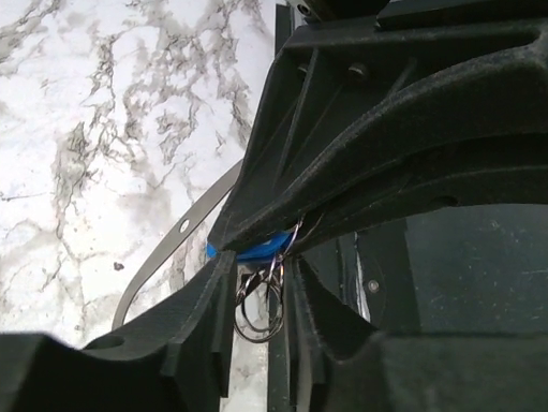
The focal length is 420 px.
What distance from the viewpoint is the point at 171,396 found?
62 millimetres

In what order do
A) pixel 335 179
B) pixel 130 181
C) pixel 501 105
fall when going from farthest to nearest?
1. pixel 130 181
2. pixel 335 179
3. pixel 501 105

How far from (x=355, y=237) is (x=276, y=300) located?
4.46 inches

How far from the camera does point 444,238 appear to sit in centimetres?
47.6

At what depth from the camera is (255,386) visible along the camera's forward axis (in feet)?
1.16

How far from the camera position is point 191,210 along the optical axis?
1.377 ft

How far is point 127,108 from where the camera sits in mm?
470

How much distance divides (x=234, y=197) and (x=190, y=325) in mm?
78

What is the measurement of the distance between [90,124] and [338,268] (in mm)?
302

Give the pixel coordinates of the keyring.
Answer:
(278, 319)

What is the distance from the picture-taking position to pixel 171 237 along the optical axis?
40.0 cm

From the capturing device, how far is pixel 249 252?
15.0 centimetres

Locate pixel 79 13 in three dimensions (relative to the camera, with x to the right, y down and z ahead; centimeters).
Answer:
(-24.4, -24.2, 52.9)

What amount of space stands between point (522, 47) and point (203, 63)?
1.634 ft

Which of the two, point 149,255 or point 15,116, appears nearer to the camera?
point 149,255

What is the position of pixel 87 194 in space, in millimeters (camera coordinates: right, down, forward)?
(-180, -11, 407)

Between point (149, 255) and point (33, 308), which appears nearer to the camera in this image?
point (33, 308)

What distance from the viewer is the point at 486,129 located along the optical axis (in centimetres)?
9.5
